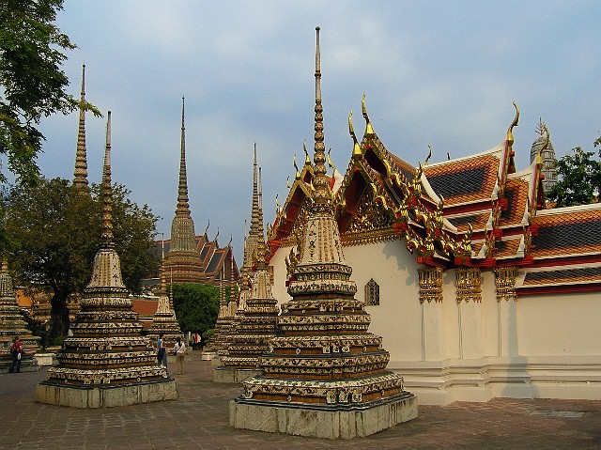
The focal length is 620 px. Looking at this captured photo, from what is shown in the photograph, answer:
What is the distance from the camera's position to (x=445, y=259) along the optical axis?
14.0 m

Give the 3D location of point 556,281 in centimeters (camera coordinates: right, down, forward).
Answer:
(585, 129, 1412)

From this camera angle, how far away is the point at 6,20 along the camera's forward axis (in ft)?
44.2

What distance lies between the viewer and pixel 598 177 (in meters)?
23.9

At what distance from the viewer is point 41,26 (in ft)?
41.8

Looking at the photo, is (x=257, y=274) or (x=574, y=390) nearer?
(x=574, y=390)

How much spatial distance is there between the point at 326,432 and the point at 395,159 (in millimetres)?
8919

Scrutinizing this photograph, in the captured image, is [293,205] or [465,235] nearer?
[465,235]

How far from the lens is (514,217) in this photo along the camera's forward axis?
1541cm

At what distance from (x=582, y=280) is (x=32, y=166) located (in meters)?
12.2

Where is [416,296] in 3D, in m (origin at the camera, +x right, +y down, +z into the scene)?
(2.64, 1.62, 14.06)

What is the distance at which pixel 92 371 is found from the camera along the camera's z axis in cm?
1349

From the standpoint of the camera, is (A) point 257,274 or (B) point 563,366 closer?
(B) point 563,366

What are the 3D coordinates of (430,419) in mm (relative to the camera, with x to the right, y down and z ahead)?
(2382, 3559, 11320)

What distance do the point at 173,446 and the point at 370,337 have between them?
12.3 feet

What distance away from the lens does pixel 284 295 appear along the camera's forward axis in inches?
739

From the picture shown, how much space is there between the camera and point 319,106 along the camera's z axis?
11.4m

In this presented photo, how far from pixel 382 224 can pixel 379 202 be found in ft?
2.00

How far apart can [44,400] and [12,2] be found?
914 cm

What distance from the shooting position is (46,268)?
3453cm

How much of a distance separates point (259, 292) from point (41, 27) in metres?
9.09
